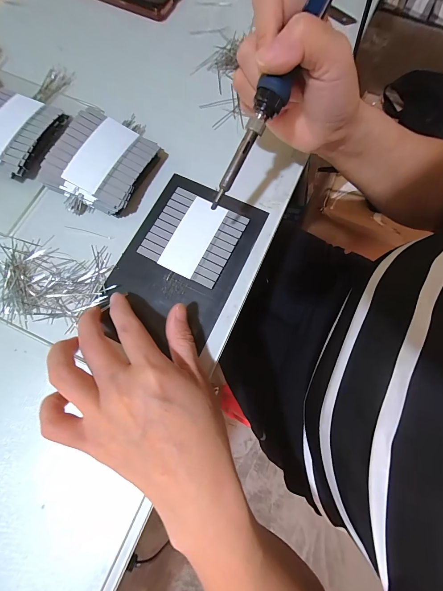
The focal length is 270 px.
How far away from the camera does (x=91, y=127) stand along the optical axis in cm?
26.1

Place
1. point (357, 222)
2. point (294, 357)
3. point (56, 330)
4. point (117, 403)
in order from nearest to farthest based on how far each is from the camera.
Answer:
point (117, 403) < point (56, 330) < point (294, 357) < point (357, 222)

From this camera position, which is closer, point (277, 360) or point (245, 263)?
point (245, 263)

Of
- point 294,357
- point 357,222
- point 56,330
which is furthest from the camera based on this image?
point 357,222

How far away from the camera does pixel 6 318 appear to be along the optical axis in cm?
23.6

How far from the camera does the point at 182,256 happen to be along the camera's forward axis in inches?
9.97

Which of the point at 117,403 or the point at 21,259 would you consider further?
the point at 21,259

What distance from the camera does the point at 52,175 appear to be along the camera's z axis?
0.25 m

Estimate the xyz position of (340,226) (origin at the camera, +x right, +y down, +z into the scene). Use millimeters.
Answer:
(242, -139, 554)

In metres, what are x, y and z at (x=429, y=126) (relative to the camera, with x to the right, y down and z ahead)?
(0.437, -0.354, 0.573)

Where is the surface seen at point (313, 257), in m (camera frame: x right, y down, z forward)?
(0.156, -0.064, 0.465)

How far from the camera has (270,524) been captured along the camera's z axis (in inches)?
32.56

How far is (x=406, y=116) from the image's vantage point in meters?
0.56

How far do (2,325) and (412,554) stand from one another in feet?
1.07

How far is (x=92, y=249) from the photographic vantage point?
256mm

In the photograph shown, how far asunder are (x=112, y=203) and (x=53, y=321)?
0.384ft

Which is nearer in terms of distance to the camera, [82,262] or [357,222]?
[82,262]

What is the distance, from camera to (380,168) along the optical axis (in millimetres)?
261

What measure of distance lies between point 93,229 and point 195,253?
4.04 inches

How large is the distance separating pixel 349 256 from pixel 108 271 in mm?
382

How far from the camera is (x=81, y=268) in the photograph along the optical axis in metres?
0.25

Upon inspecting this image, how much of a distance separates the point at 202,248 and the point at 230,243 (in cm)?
2.7

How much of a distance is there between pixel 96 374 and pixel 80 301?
9.1 centimetres
